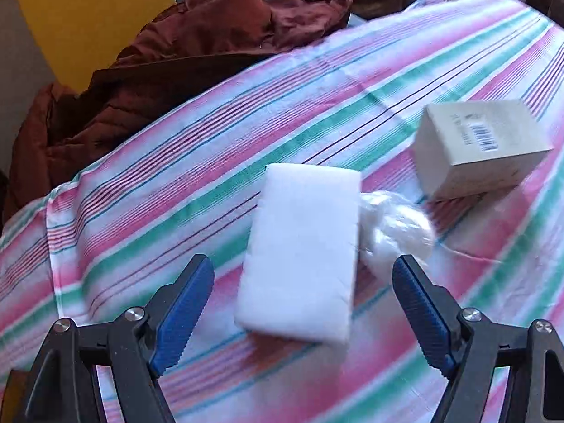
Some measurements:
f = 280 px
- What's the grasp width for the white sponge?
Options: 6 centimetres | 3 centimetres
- 6 centimetres
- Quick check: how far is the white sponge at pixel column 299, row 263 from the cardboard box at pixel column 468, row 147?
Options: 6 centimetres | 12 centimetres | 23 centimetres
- 12 centimetres
